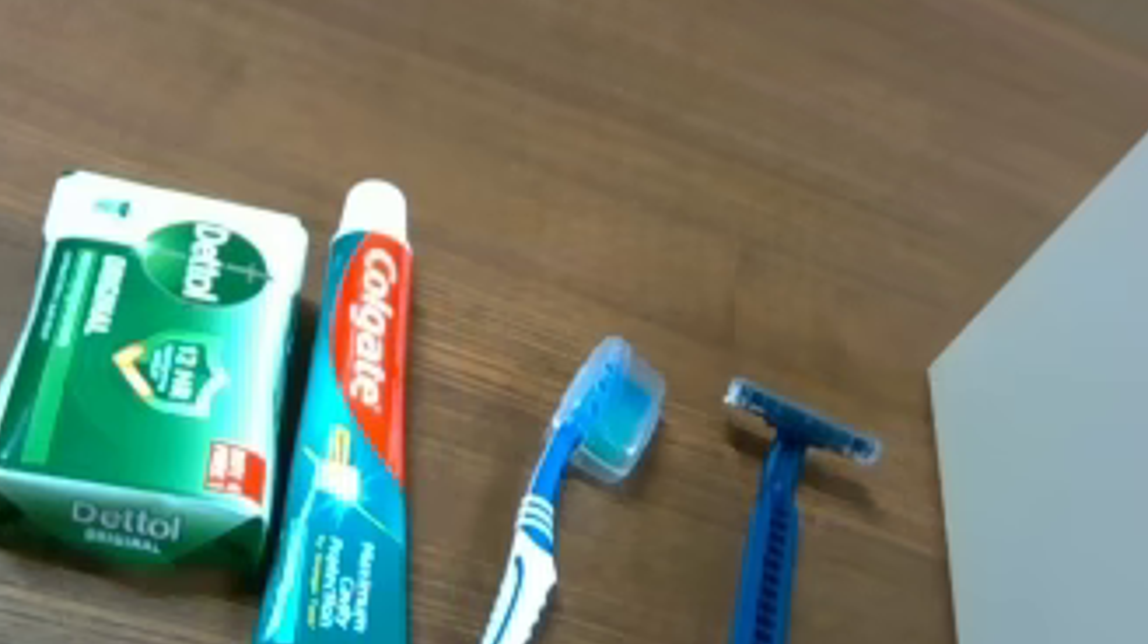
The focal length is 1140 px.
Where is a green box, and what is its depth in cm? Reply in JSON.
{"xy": [127, 442], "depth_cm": 21.6}
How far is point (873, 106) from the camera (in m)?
0.451
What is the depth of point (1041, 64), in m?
0.530
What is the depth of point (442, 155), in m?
0.342
